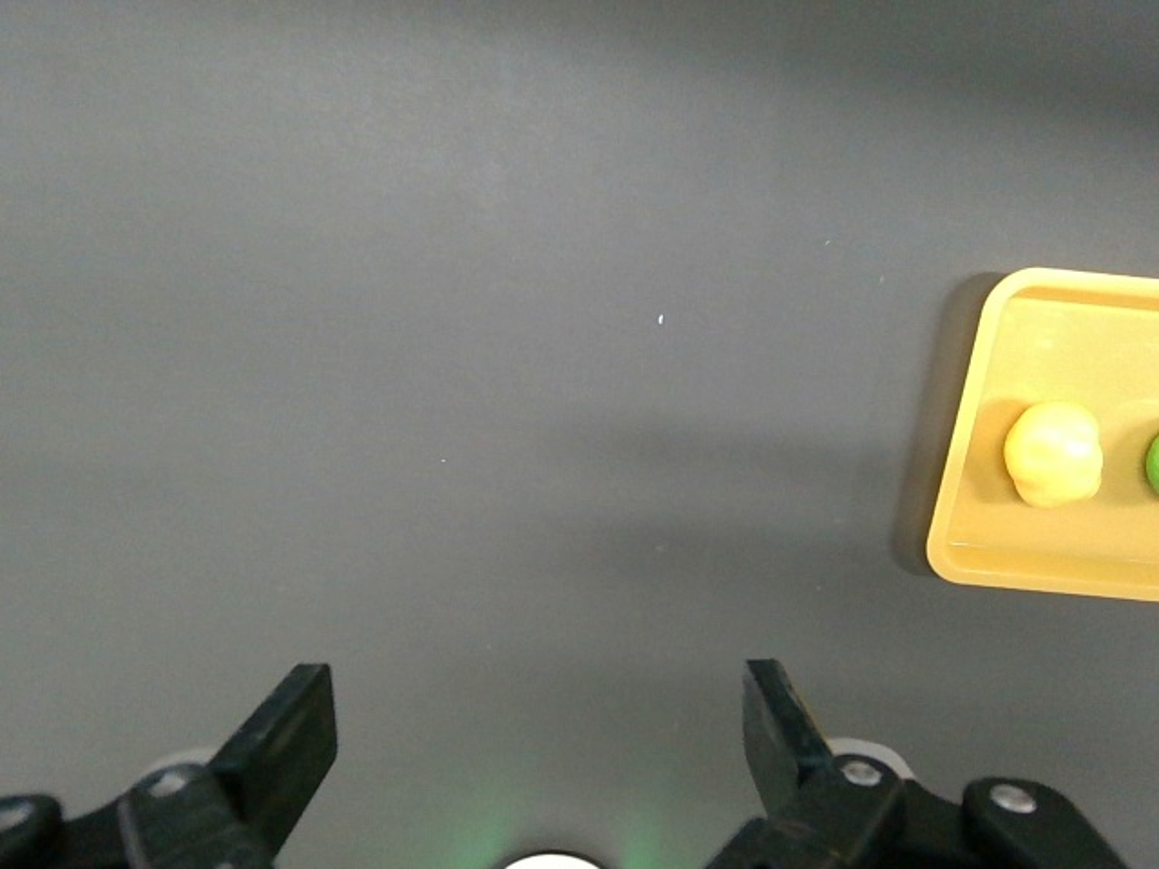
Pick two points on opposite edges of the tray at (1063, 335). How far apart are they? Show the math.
Actual size ≈ 26.6 cm
Opposite edges: (1041, 588), (1070, 273)
Apparent size = sqrt((1070 - 1041)^2 + (588 - 273)^2) = 316 px
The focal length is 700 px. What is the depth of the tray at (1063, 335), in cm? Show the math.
Depth = focal length * actual size / apparent size = 700 * 26.6 / 316 = 58.9 cm
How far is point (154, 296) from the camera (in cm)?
57.4
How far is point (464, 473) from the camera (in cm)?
60.9
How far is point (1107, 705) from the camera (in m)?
0.657
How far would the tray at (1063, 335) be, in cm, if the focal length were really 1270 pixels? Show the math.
Depth = focal length * actual size / apparent size = 1270 * 26.6 / 316 = 106.9 cm
